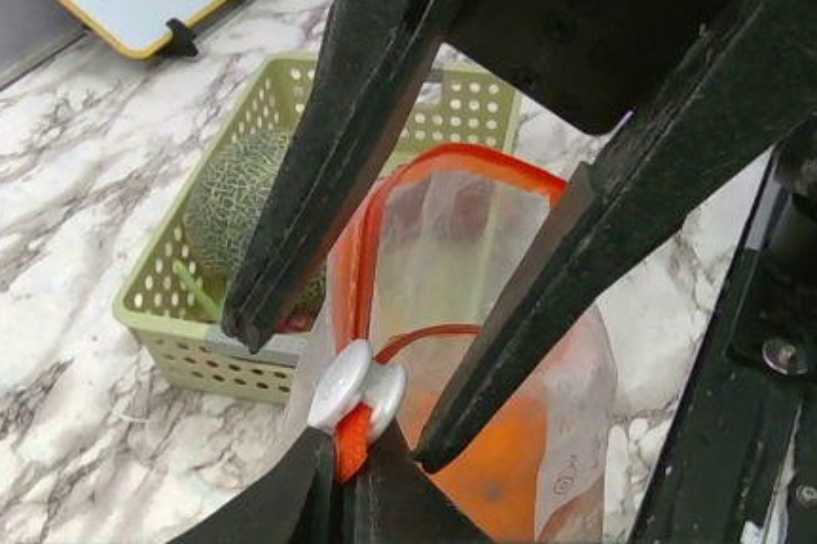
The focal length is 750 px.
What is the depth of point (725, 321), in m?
0.498
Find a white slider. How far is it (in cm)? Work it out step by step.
Location: (355, 381)
Edge pixels: (322, 375), (397, 412)
Apparent size = sqrt((397 - 322)^2 + (412 - 375)^2) = 84 px
True size ≈ 1.3 cm
Distance from the camera = focal length * true size / apparent size = 750 * 1.3 / 84 = 11.6 cm
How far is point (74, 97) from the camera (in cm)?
73.2
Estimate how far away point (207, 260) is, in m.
0.463
